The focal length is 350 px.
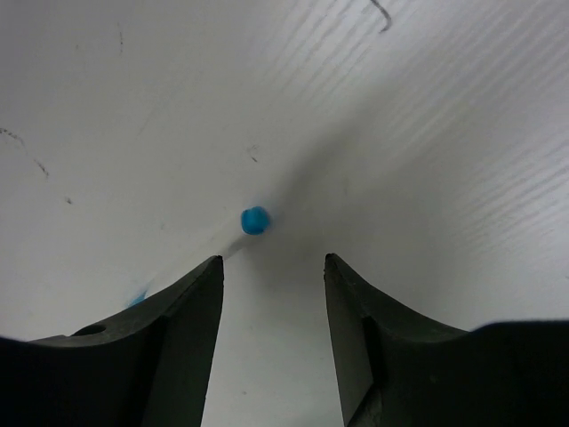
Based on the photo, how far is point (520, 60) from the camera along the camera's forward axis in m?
0.112

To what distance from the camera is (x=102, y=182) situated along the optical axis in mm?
183

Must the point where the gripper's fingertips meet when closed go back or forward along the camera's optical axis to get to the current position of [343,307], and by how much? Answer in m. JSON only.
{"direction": "back", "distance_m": 0.050}

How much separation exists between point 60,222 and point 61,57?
9.5cm

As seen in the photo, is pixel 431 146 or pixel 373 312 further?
pixel 431 146

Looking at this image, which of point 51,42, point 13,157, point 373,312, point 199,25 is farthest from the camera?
point 13,157

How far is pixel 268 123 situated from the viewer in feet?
0.475

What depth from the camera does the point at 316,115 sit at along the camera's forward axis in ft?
0.453

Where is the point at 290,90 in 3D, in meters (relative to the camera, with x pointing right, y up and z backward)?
(0.002, 0.049, -0.137)

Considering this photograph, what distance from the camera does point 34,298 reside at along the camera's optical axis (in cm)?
24.5

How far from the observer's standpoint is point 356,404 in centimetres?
8.2

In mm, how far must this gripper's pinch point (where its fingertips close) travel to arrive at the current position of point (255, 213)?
25

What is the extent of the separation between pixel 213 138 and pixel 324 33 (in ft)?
0.205

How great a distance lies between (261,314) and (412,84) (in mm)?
132

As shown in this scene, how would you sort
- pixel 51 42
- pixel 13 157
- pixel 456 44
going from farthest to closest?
pixel 13 157
pixel 51 42
pixel 456 44

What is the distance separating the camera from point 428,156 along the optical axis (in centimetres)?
13.2

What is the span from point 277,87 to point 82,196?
0.128m

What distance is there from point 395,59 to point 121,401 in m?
0.126

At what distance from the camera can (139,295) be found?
0.211m

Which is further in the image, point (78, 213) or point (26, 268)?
point (26, 268)

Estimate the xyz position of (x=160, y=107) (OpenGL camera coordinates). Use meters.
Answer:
(-0.056, 0.049, -0.156)

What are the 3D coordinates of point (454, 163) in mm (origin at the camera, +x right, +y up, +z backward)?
(63, 20, -131)

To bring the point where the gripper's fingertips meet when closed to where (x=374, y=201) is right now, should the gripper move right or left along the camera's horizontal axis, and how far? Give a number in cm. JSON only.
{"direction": "right", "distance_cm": 4.2}

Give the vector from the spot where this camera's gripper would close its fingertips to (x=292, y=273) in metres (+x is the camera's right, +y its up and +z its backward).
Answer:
(0.008, -0.009, -0.023)

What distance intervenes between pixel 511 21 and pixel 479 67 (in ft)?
0.048

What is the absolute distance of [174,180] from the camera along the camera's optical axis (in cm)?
17.0

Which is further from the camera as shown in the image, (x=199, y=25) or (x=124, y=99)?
(x=124, y=99)
